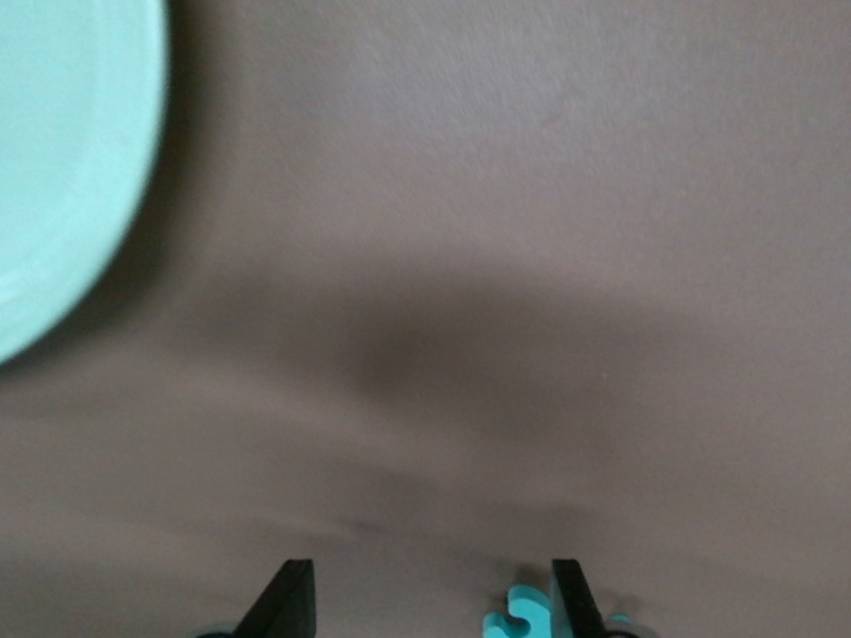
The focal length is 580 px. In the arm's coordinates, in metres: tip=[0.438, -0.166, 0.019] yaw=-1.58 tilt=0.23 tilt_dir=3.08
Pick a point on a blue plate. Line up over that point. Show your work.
Blue plate: pixel (75, 68)
Spot straight below the gripper: (436, 530)
Gap right in the image ~ -0.087 m
Gap up in the image ~ 0.139 m
Image right, in the arm's axes = (cos(yaw), sin(yaw)) = (cos(-1.58), sin(-1.58)) = (-0.009, -1.000)
Image up, in the arm's axes = (-sin(yaw), cos(yaw)) = (1.000, -0.009)
Move = gap right * image right + gap up * image up = -0.087 * (-0.009, -1.000) + 0.139 * (1.000, -0.009) = (0.140, 0.086) m
New position = tip + move = (0.438, -0.166) + (0.140, 0.086) = (0.578, -0.080) m
Distance to move = sqrt(0.140**2 + 0.086**2) = 0.164 m
Lined up before moving (within 0.02 m)? 0.164 >= 0.02, so no
